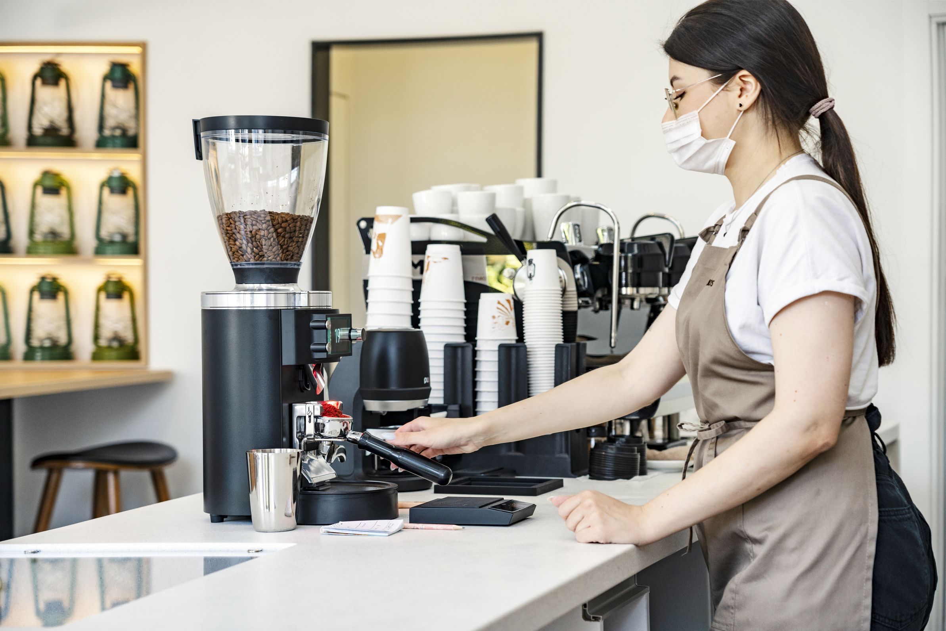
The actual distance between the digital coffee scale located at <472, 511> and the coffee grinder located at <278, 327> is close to 1.2 ft.
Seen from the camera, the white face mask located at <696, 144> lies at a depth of 6.5 ft.
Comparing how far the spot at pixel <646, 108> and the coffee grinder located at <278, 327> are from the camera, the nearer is the coffee grinder located at <278, 327>.
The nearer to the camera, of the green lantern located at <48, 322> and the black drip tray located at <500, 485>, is the black drip tray.
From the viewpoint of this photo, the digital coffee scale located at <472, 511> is 6.5 ft away.
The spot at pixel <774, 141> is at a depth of 6.3 ft.
